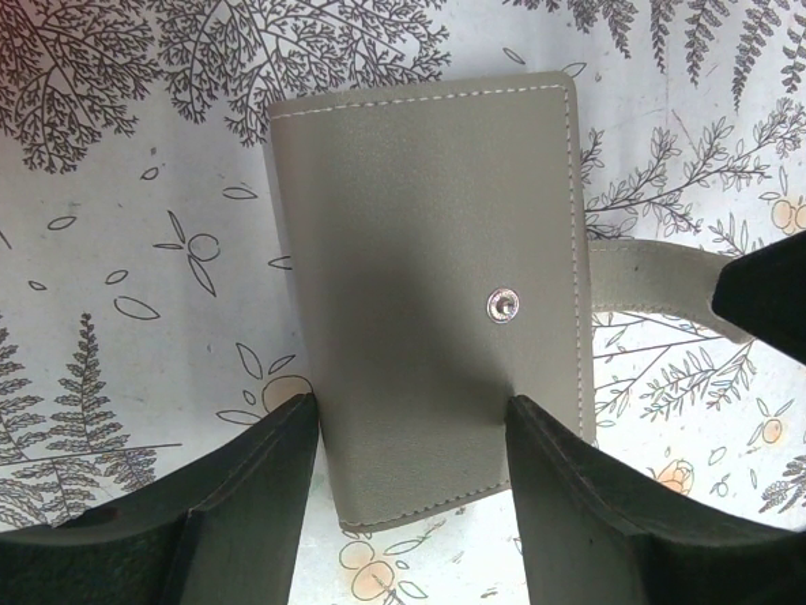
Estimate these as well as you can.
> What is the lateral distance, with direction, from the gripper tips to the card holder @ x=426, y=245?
right 0.004 m
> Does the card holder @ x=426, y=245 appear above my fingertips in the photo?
yes
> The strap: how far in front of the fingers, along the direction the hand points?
0.035 m
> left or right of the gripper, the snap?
right
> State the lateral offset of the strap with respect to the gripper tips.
right 0.066 m
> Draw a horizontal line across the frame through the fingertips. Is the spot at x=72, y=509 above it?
no
